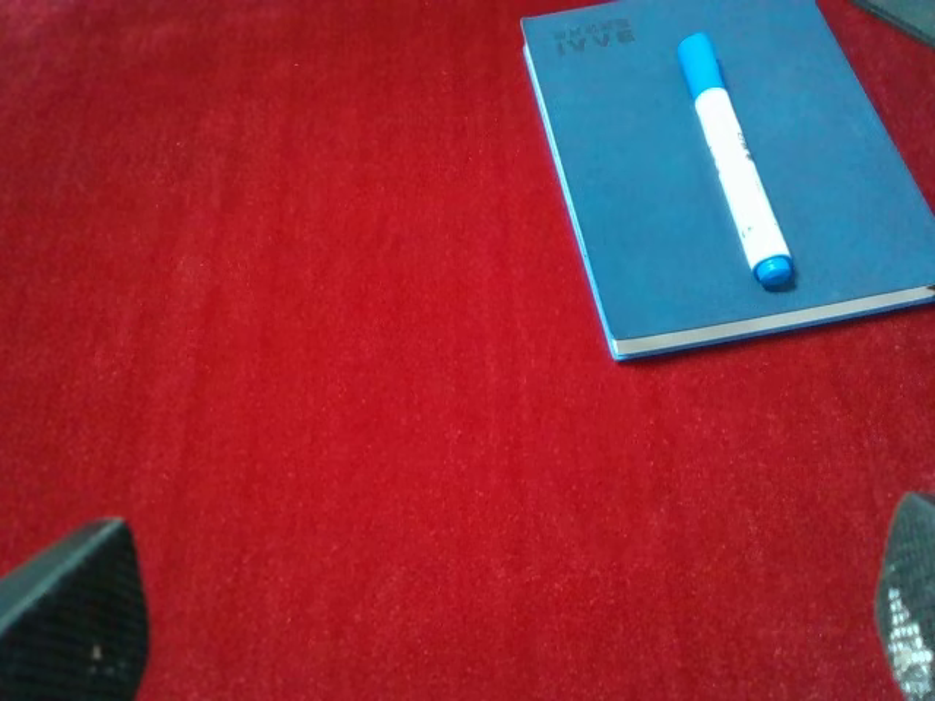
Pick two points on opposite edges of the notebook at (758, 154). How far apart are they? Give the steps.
Real size: about 15.3 cm
Opposite edges: (565, 193), (884, 130)
Size in the image = sqrt((884 - 565)^2 + (193 - 130)^2) = 325 px
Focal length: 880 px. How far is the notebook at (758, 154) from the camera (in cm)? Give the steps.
Depth = focal length * real size / size in the image = 880 * 15.3 / 325 = 41.4 cm
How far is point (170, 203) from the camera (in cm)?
44.7
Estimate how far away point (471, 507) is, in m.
0.358
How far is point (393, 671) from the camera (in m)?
0.330
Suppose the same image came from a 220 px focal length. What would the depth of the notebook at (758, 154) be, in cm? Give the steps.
Depth = focal length * real size / size in the image = 220 * 15.3 / 325 = 10.4 cm
